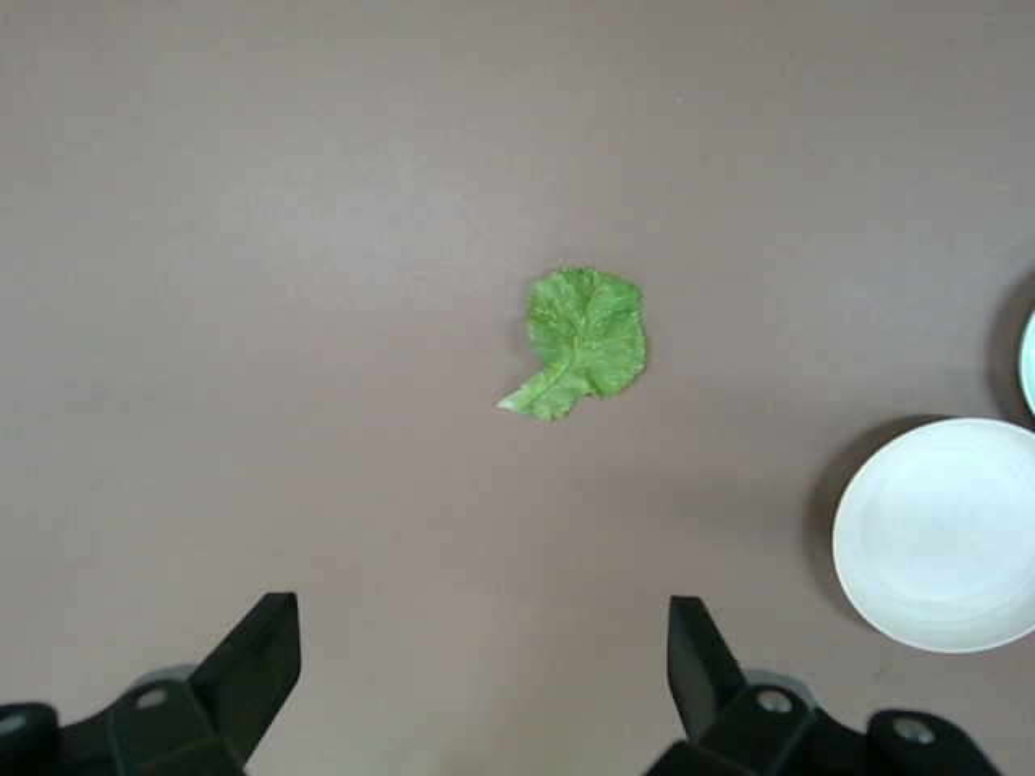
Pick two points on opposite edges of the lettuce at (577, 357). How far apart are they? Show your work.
Physical span ≈ 14.1 cm
Opposite edges: (562, 416), (601, 272)
Span in the image = sqrt((601 - 562)^2 + (416 - 272)^2) = 149 px
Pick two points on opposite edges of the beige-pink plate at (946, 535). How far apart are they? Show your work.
Physical span ≈ 21.5 cm
Opposite edges: (933, 424), (933, 650)
Span in the image = 650 - 424 = 226 px
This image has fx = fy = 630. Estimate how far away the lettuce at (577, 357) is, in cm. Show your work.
Depth = focal length * physical span / span in the image = 630 * 14.1 / 149 = 59.6 cm
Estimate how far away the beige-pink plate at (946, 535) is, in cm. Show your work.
Depth = focal length * physical span / span in the image = 630 * 21.5 / 226 = 59.9 cm
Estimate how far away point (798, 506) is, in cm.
60.4
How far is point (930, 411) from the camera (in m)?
0.582
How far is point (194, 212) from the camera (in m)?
0.620
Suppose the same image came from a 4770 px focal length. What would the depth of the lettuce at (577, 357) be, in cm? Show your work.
Depth = focal length * physical span / span in the image = 4770 * 14.1 / 149 = 451.4 cm
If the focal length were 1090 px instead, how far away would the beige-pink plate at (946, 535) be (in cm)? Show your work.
Depth = focal length * physical span / span in the image = 1090 * 21.5 / 226 = 103.7 cm
